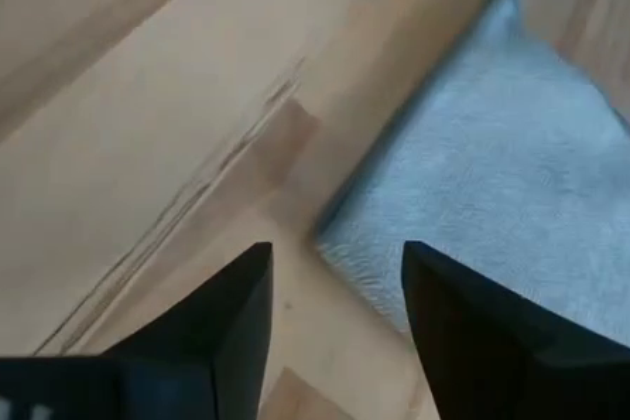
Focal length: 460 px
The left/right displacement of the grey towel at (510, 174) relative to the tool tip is 7.1 centimeters to the right.
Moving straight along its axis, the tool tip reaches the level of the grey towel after 7.0 centimeters.
